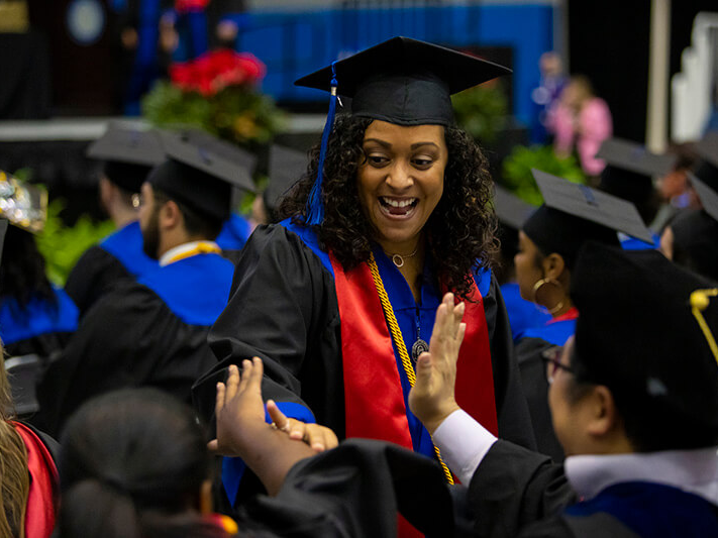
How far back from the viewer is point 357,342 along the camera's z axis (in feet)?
7.29

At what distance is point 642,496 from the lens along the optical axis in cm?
154

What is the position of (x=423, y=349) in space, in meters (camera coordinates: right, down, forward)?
(0.16, 0.20, 2.33)

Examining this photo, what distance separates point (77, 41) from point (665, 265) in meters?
13.3

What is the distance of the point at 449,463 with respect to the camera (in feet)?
6.38

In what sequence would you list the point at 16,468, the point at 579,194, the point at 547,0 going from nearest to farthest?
the point at 16,468 → the point at 579,194 → the point at 547,0

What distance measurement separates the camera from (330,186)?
2349 mm

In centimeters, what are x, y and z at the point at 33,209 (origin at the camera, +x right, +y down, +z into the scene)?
(-150, -27, 429)

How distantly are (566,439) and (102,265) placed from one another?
384 cm

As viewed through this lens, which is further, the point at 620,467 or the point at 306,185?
the point at 306,185

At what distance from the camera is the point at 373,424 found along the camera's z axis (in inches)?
86.6

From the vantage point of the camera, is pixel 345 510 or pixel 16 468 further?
pixel 16 468

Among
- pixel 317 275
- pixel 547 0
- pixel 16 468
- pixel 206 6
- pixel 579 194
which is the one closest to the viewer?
pixel 16 468

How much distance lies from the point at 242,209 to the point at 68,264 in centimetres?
160

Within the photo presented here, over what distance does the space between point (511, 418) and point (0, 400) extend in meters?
1.25

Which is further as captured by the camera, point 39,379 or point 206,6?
point 206,6

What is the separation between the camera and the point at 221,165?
4288mm

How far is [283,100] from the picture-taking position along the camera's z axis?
540 inches

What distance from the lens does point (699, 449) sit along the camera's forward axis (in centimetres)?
157

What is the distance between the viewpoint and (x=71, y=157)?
9351 mm

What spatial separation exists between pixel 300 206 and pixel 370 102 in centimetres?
33

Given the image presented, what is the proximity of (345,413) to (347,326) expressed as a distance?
8.1 inches

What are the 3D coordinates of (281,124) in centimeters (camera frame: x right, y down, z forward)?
(-78, -145, 935)
